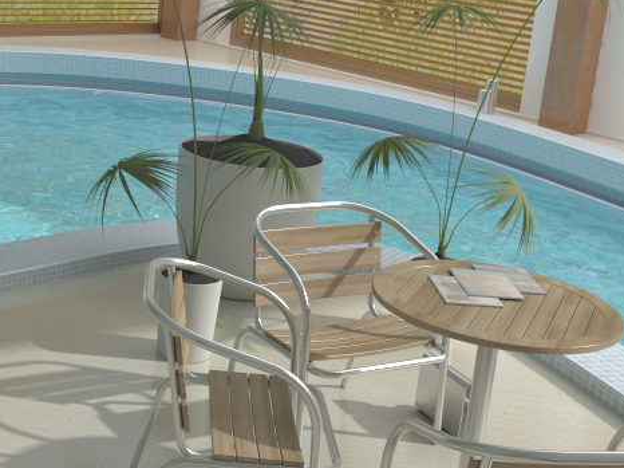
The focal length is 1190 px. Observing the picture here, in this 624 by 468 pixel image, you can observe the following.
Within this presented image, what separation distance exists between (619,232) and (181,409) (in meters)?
5.87

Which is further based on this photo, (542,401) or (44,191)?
(44,191)

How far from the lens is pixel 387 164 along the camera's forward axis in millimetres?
4916

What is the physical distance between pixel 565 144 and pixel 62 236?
5.06 m

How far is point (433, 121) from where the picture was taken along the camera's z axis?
416 inches

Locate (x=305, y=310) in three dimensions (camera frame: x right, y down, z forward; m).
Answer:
(-0.02, 0.24, 3.74)

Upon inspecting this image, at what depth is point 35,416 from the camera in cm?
396

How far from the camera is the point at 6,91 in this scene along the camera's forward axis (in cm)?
1066

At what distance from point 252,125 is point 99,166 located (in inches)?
133

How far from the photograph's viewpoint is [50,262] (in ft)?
17.2

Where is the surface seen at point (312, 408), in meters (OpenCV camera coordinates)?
(0.00, 0.44, 3.04)

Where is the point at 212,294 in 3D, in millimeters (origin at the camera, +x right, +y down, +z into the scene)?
(-379, 228, 4513)

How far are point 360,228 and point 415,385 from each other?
2.48 feet

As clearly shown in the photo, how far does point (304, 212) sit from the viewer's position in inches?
205

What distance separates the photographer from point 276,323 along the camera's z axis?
201 inches

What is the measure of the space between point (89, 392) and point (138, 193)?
373cm

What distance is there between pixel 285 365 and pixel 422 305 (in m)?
1.43

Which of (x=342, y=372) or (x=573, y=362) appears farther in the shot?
(x=573, y=362)

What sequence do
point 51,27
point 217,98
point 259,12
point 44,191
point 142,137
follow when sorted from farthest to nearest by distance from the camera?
point 51,27 > point 217,98 > point 142,137 > point 44,191 > point 259,12

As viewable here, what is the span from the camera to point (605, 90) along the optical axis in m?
10.4

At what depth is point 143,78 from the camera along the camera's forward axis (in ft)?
37.0

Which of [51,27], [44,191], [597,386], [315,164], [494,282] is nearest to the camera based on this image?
[494,282]

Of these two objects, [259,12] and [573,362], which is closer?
[259,12]
